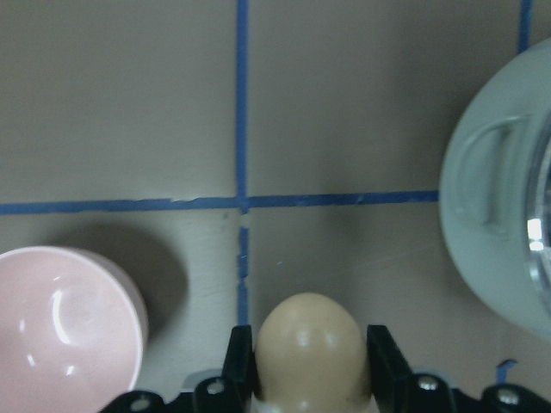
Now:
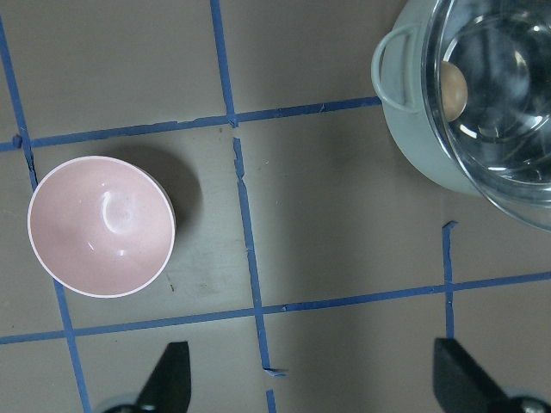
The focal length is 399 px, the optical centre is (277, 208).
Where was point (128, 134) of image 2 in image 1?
[104, 209]
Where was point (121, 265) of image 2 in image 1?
[69, 386]
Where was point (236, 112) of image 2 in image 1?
[248, 194]
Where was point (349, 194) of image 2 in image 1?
[383, 313]
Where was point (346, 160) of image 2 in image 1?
[383, 269]
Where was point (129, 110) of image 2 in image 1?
[110, 179]
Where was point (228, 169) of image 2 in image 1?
[229, 265]
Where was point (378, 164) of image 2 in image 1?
[423, 278]
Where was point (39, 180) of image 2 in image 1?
out of view
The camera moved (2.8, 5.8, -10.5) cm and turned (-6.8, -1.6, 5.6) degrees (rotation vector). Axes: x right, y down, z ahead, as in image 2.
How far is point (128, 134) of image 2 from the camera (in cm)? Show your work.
Same point in image 1: (104, 209)
Lens distortion: small
With the camera's turn undone = (104, 209) rotated by (6.8, 1.6, -5.6) degrees = (115, 178)
Disparity in y = 178 − 134 = 44 px
Pixels from centre = 178 − 208 = -30 px
Depth = (focal length × move down − pixels from centre × move ahead) / disparity = (399 × 5.8 − (-30) × (-10.5)) / 44 = (2314.2 − 315) / 44 = 1999.2 / 44 = 45.4 cm
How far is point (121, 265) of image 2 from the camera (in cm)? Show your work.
Same point in image 1: (69, 386)
Lens distortion: small
With the camera's turn undone = (69, 386) rotated by (6.8, 1.6, -5.6) degrees = (107, 347)
Disparity in y = 347 − 265 = 82 px
Pixels from centre = 347 − 208 = 139 px
Depth = (focal length × move down − pixels from centre × move ahead) / disparity = (399 × 5.8 − 139 × (-10.5)) / 82 = (2314.2 − (-1459.5)) / 82 = 3773.7 / 82 = 46.0 cm
